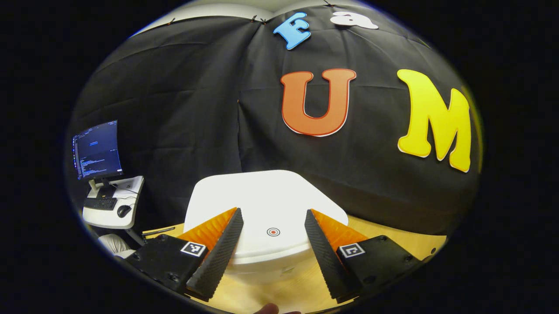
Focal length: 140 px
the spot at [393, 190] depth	31.3 cm
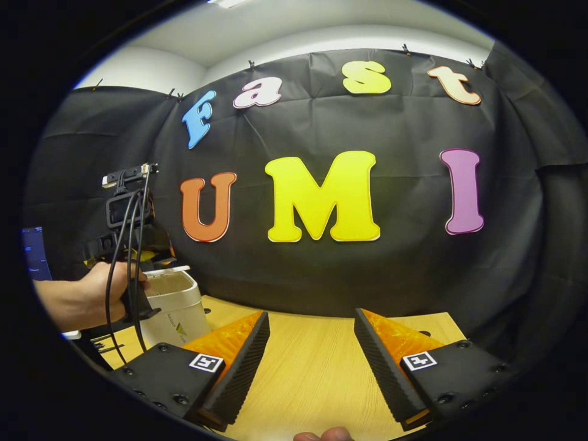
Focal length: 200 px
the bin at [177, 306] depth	33.6 cm
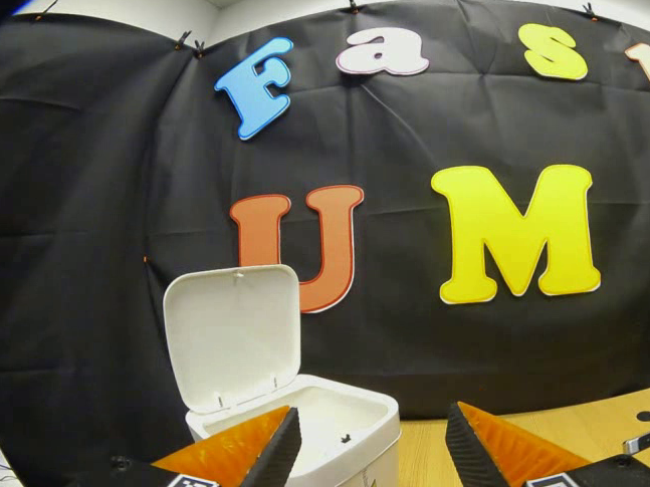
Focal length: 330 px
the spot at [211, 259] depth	72.8 cm
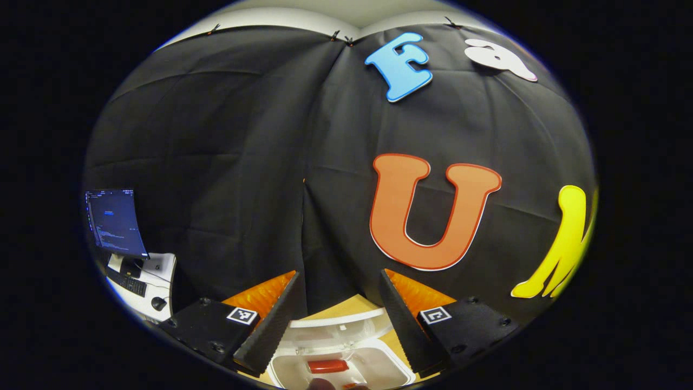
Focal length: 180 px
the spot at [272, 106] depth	48.8 cm
